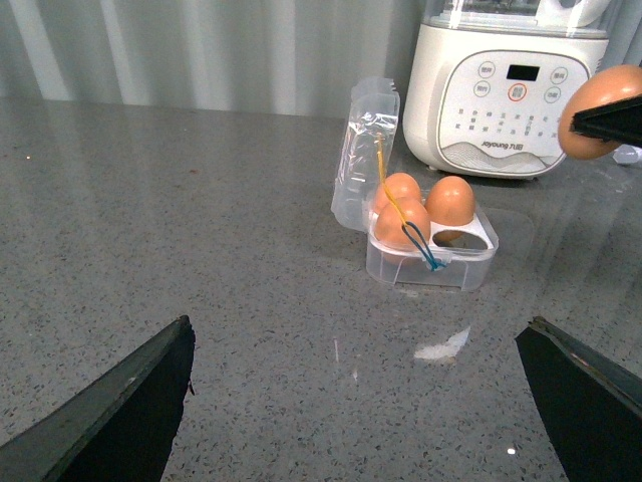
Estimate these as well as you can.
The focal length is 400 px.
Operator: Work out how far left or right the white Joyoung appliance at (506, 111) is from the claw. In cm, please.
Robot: Just about 19.4 cm to the right.
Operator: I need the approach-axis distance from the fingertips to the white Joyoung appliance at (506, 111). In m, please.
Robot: It's 0.371 m.
